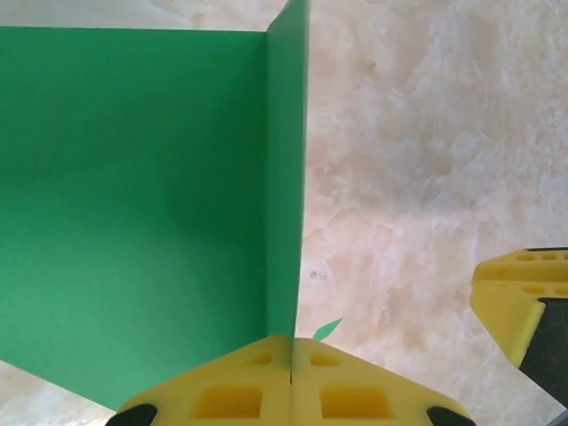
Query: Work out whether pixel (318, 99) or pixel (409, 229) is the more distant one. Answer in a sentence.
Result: That's pixel (409, 229).
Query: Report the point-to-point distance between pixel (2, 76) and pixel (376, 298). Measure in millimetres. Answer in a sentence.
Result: My estimate is 261 millimeters.
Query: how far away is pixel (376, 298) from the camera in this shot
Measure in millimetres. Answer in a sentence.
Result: The camera is 321 millimeters from pixel (376, 298).
